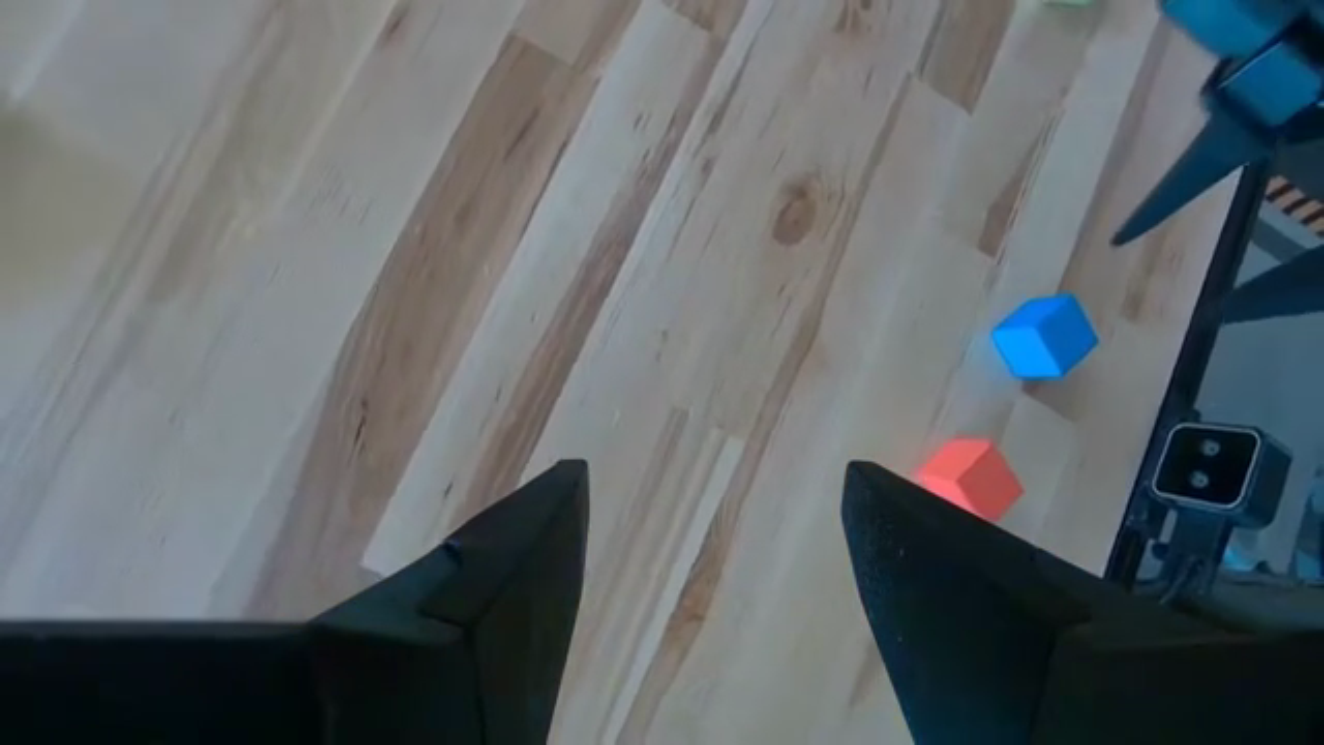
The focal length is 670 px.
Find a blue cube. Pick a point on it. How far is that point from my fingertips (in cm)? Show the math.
Where the fingertips would meet: pixel (729, 496), depth ≈ 11.0 cm
Blue cube: pixel (1045, 338), depth ≈ 32.1 cm
Ahead = object depth - fingertip depth = 32.1 - 11.0 = 21.1 cm
Right of the fingertips ≈ 17.2 cm
Down from the fingertips ≈ -3.9 cm
Total distance = √(ahead² + right² + down²) = √(21.1² + 17.2² + (-3.9)²) = 27.5 cm
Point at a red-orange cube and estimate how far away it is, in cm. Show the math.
Position in the image: (967, 474)
Edge pixels: (941, 449), (1004, 511)
Span in pixels = √((1004 - 941)² + (511 - 449)²) = 88 px
True span ≈ 4.0 cm
Depth = focal length × true span / span in pixels = 670 × 4.0 / 88 = 30.5 cm
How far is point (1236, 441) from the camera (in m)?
0.331
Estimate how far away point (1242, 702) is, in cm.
4.2
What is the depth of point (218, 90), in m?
0.255
